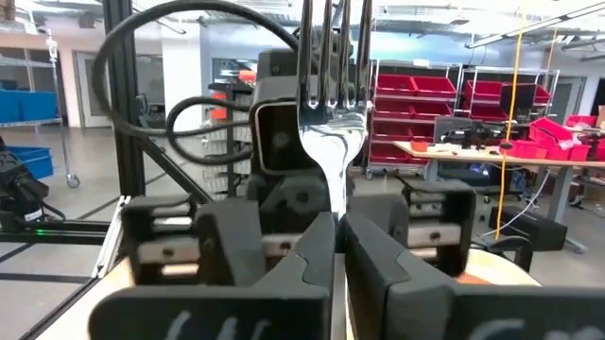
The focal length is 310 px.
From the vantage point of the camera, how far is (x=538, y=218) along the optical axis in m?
2.484

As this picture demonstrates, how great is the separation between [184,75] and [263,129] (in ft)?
16.914

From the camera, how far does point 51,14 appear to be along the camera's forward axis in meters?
4.228

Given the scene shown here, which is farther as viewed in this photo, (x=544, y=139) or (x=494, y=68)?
(x=494, y=68)

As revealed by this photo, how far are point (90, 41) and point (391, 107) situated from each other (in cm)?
445.8

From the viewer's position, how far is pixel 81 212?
103.76 inches

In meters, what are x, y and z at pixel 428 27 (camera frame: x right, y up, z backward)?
(1.779, 2.048, -4.297)

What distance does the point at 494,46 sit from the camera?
444.1cm

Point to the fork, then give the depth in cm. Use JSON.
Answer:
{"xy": [333, 142], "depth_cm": 11.4}

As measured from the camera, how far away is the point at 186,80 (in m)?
4.755

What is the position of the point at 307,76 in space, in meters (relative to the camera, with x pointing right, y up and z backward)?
(0.002, 0.036, -0.115)

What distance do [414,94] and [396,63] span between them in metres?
0.587

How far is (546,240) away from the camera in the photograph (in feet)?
7.840

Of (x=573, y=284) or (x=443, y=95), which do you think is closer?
(x=573, y=284)

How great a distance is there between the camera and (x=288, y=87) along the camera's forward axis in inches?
6.37

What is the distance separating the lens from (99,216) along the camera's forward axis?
2526 mm

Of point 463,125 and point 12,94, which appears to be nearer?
point 463,125

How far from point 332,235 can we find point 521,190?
4032mm
